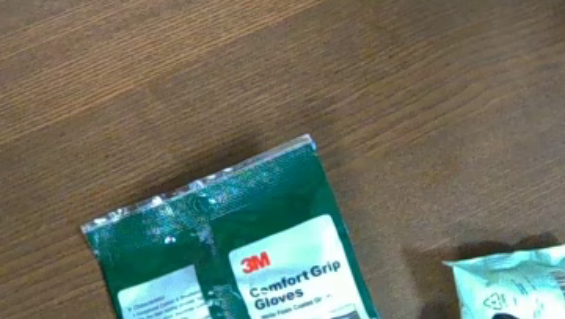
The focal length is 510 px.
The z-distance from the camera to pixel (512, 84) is 0.334 meters.
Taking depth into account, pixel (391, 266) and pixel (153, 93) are 0.178 meters apart.
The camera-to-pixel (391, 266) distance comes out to 0.309 meters.
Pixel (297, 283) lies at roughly 0.271 meters from the camera.
